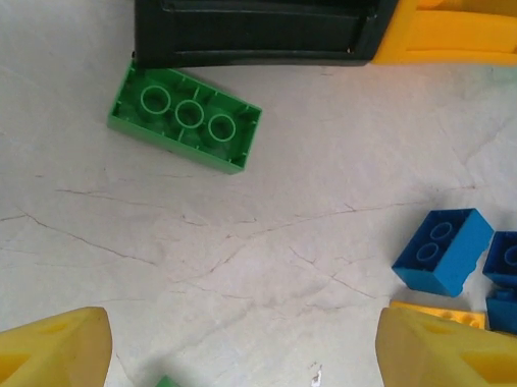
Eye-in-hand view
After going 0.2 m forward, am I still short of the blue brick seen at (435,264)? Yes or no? no
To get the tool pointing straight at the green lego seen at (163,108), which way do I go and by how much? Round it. left 0.04 m, then up 0.02 m
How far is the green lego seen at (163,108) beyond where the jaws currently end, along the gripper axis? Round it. 0.11 m
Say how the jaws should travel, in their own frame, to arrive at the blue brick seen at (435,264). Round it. right 0.10 m, then down 0.06 m, then forward 0.10 m
